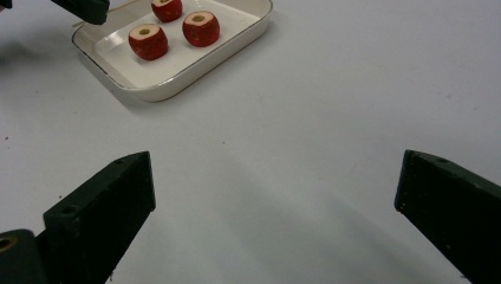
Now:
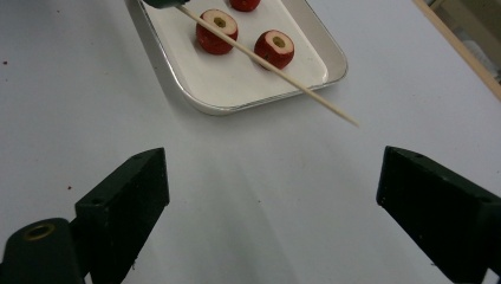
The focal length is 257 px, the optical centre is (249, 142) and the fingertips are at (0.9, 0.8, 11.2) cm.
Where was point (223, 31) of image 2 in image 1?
[148, 35]
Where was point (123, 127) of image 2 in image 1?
[94, 140]
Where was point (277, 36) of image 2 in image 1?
[195, 15]
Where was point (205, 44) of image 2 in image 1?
[141, 54]
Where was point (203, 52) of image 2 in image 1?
[147, 62]
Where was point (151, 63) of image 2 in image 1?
[107, 88]
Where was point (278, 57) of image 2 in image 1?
[202, 29]
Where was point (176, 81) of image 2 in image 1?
[117, 84]
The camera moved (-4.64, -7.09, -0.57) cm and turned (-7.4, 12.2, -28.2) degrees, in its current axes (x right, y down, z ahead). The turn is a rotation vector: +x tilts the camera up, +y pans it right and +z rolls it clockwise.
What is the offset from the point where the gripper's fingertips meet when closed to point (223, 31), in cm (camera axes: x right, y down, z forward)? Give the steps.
In image 1: (148, 35)
Lens distortion: small
Without the rotation = (148, 35) rotated by (7.4, -12.2, 28.2) degrees = (155, -75)
Parallax in y = -75 - 31 = -106 px
Pixels from centre = -75 - 142 = -217 px
Depth = (focal length × move down - pixels from centre × move ahead) / parallax = (257 × (-7.09) - (-217) × (-0.57)) / (-106) = (-1822.13 - 123.69) / (-106) = -1945.82 / (-106) = 18.4 cm
Right of the camera = (x - centre x) × depth / focal length = (223 - 249) × 18.4 / 257 = -1.9 cm
Down from the camera = (y - centre y) × depth / focal length = (31 - 142) × 18.4 / 257 = -7.9 cm
Offset = (right, down, depth) - fingertips = (-1.9, -7.9, 18.4) - (0.9, 0.8, 11.2) = (-2.8, -8.7, 7.2) cm
Between the fingers? no
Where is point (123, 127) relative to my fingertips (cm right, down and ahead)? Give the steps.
In image 1: (94, 140)
Lens distortion: small
Without the rotation = (94, 140) rotated by (7.4, -12.2, 28.2) degrees = (36, 1)
Parallax in y = 1 - 127 = -126 px
Pixels from centre = 1 - 142 = -141 px
Depth = (focal length × move down - pixels from centre × move ahead) / parallax = (257 × (-7.09) - (-141) × (-0.57)) / (-126) = (-1822.13 - 80.37) / (-126) = -1902.5 / (-126) = 15.1 cm
Right of the camera = (x - centre x) × depth / focal length = (123 - 249) × 15.1 / 257 = -7.4 cm
Down from the camera = (y - centre y) × depth / focal length = (127 - 142) × 15.1 / 257 = -0.9 cm
Offset = (right, down, depth) - fingertips = (-7.4, -0.9, 15.1) - (0.9, 0.8, 11.2) = (-8.3, -1.7, 3.9) cm
Between the fingers? no
